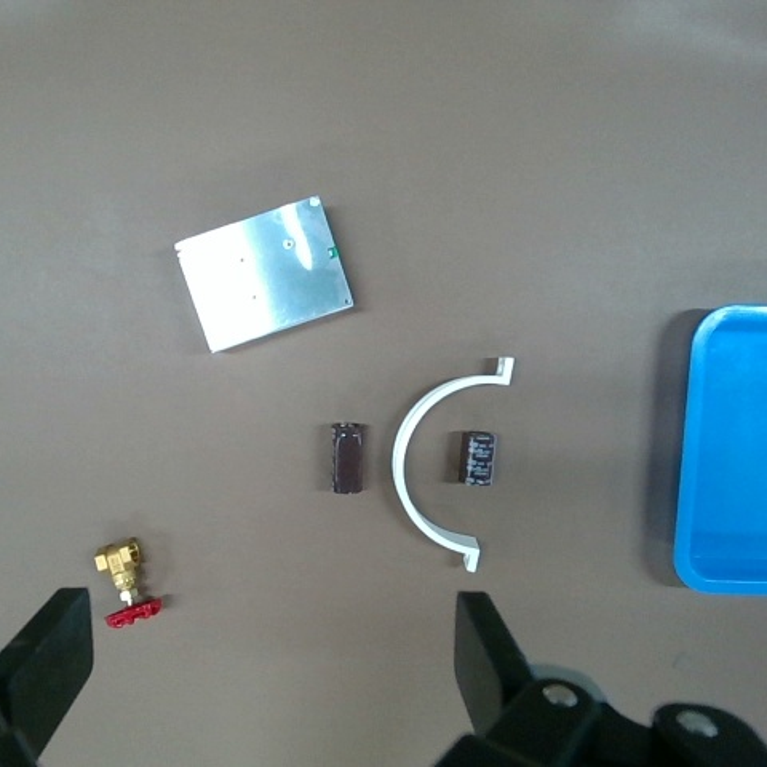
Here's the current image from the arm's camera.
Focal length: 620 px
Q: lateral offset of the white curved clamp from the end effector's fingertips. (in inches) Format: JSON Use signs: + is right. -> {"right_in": 5.5}
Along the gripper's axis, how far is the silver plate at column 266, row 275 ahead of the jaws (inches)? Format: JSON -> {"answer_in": 14.8}
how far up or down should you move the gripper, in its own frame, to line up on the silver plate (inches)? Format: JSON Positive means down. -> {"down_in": -5.0}
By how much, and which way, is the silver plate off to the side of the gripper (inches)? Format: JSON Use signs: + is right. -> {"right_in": -1.2}
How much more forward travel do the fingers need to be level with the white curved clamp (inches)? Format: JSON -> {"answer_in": 15.4}
